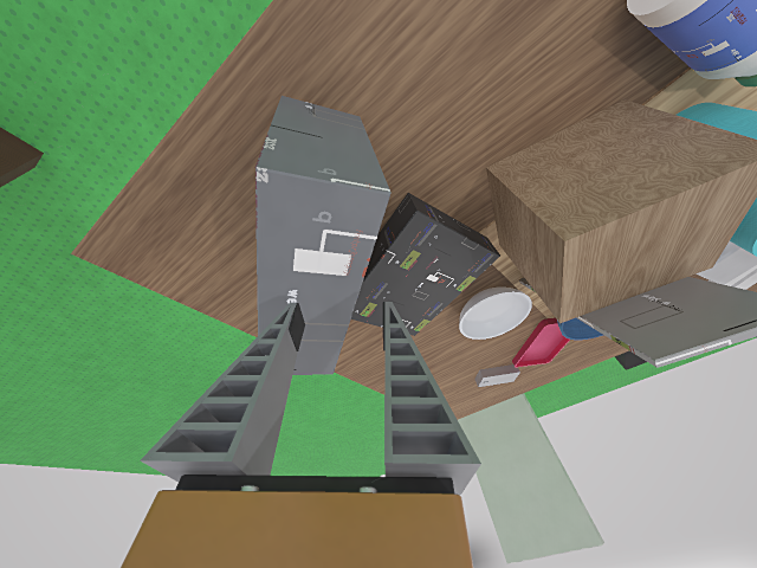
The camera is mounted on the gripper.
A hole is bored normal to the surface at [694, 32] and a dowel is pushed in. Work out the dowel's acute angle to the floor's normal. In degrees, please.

54°.

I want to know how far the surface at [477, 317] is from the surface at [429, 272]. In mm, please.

161 millimeters.

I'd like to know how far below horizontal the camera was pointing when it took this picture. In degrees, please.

45°.

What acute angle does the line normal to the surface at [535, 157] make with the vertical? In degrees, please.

90°.

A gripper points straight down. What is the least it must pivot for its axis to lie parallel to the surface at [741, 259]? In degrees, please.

90°.

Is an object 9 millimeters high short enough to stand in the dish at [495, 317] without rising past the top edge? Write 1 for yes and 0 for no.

1

